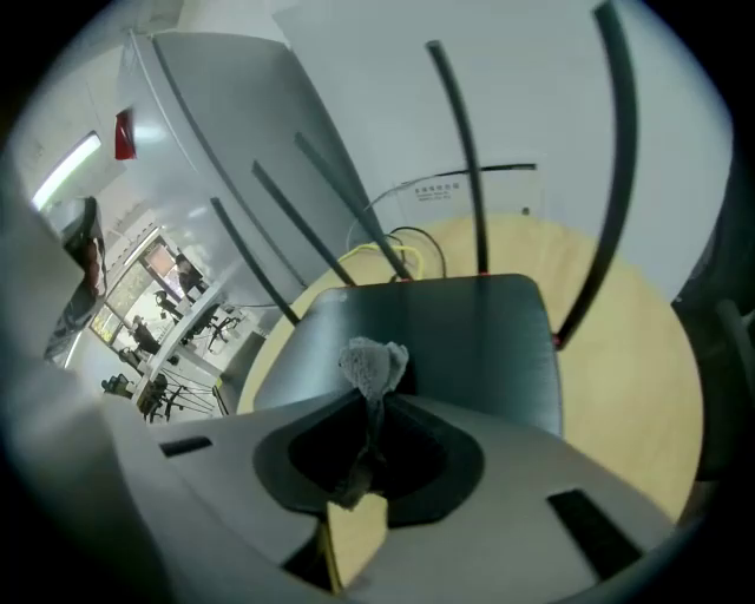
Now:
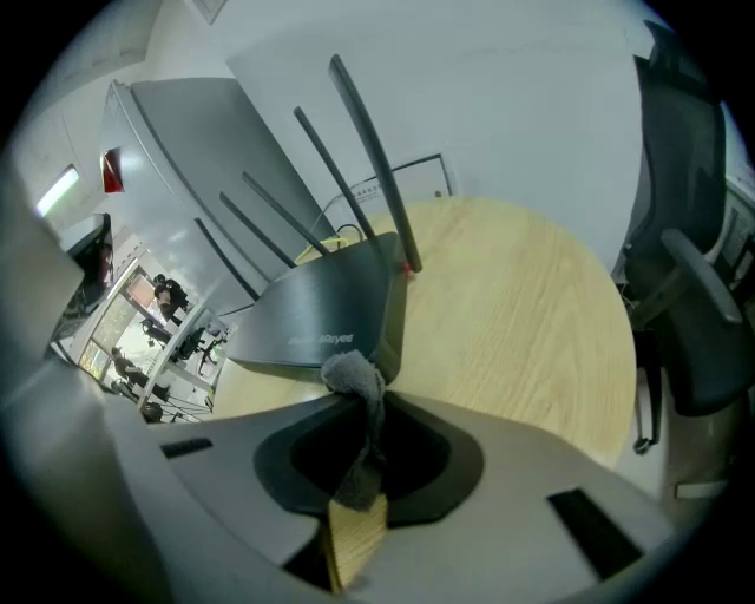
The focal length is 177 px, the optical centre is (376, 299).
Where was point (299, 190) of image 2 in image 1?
[341, 174]
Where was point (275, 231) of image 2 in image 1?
[311, 219]
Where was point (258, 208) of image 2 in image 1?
[295, 189]
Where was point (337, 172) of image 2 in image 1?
[475, 165]
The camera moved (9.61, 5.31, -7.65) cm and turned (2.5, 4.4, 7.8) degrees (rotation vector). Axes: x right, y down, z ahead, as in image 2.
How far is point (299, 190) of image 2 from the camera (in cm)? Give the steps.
In image 1: (341, 174)
Lens distortion: too large to triangulate
Depth by eye ≈ 65.8 cm
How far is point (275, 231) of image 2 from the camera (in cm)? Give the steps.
In image 1: (311, 219)
Lens distortion: too large to triangulate
Depth by eye ≈ 54.1 cm
